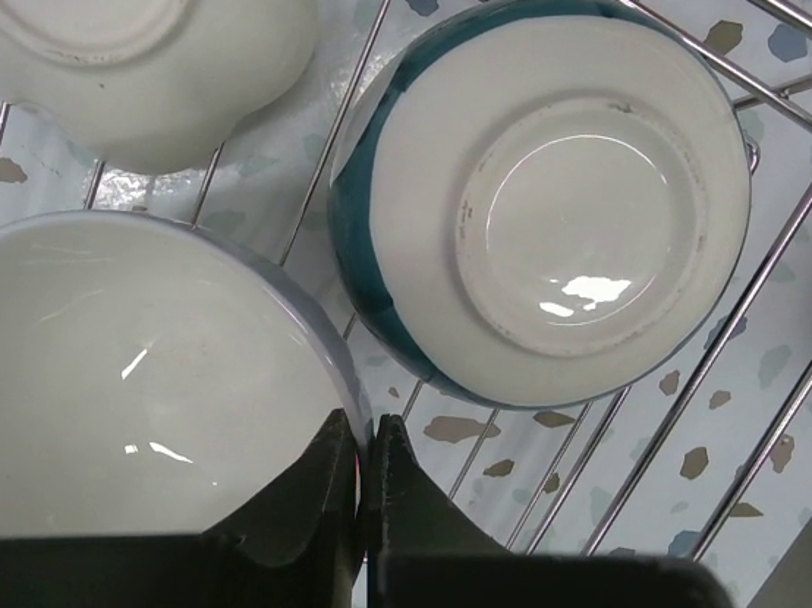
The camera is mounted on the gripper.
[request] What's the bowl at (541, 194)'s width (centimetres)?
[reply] Around 9.7 centimetres, I'd say.
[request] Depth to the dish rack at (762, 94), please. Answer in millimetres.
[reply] 204 millimetres, roughly.
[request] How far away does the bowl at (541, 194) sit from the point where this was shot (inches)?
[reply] It's 4.8 inches away.
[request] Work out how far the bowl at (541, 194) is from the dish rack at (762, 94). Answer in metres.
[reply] Just about 0.143 metres.
